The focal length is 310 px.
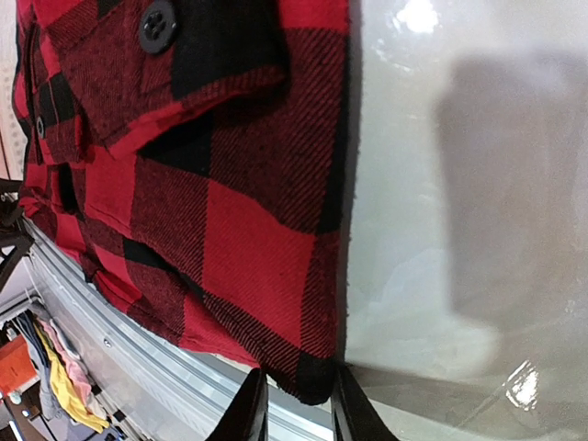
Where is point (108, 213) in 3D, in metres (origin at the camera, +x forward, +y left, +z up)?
(0.113, 0.076, 0.002)

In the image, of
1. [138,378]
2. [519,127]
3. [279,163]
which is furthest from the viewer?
[138,378]

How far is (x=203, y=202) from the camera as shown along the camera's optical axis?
3.35 inches

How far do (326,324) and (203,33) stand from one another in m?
0.070

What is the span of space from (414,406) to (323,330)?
0.042 metres

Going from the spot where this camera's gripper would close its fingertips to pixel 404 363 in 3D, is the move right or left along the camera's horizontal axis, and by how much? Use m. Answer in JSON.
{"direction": "right", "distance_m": 0.029}

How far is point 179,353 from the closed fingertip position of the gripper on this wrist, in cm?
9.3

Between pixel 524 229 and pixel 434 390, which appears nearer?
pixel 524 229

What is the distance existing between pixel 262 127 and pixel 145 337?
0.576 feet

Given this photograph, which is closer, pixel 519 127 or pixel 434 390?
pixel 519 127

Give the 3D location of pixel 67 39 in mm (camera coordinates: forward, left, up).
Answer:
(68, 71, 56)

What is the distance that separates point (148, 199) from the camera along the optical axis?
0.328 ft

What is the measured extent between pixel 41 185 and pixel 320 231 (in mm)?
213

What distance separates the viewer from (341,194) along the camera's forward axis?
66 millimetres

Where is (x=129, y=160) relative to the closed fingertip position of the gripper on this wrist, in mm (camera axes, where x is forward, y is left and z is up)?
(6, 60, 74)

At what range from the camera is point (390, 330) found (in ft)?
0.243

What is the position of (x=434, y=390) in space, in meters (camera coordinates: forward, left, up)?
(0.074, -0.039, -0.049)

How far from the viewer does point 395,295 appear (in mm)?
70

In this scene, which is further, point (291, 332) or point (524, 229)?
point (291, 332)

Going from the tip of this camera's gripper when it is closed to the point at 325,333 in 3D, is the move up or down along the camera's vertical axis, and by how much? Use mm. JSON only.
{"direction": "up", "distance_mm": 23}

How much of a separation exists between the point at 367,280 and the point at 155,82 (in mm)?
65

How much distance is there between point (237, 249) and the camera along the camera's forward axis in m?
0.082

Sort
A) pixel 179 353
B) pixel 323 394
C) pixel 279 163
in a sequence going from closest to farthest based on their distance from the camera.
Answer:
pixel 279 163, pixel 323 394, pixel 179 353

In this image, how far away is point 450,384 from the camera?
7.0 cm

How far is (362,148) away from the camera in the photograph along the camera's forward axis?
0.061 metres

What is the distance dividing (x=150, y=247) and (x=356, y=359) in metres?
0.085

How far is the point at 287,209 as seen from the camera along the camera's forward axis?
0.066 meters
